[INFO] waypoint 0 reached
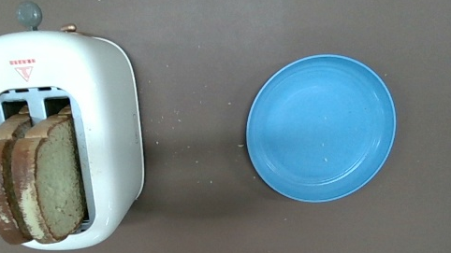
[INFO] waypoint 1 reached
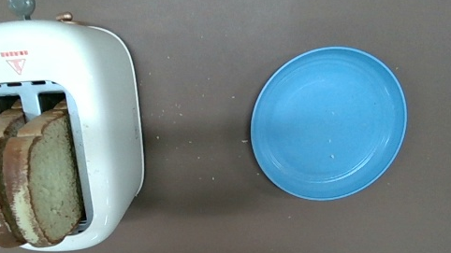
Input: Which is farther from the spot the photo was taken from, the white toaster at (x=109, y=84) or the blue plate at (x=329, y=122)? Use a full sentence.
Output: As for the white toaster at (x=109, y=84) and the blue plate at (x=329, y=122), the farther away is the blue plate.
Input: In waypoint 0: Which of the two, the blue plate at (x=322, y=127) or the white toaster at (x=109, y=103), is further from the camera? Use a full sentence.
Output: As for the blue plate at (x=322, y=127) and the white toaster at (x=109, y=103), the farther away is the blue plate.
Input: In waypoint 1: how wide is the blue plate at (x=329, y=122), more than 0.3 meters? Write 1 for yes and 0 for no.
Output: 0
